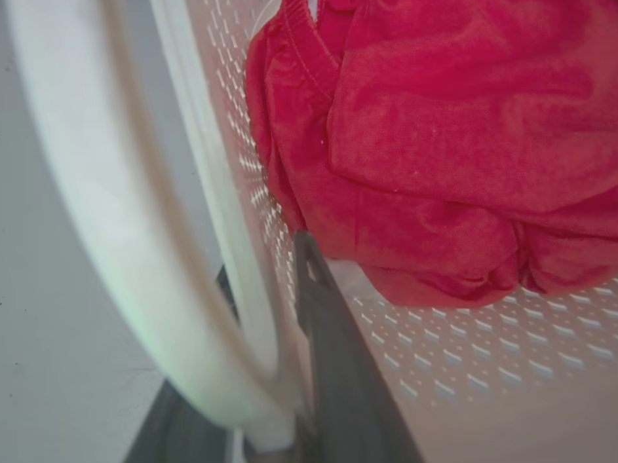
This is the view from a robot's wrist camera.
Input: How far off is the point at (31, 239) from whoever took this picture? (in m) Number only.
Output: 0.248
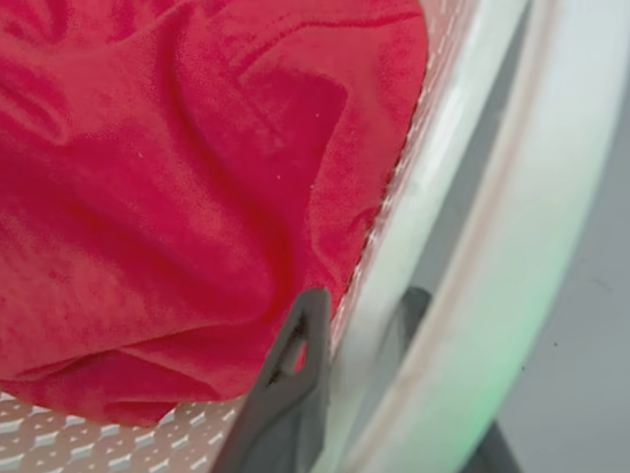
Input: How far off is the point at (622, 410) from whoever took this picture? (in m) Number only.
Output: 0.235
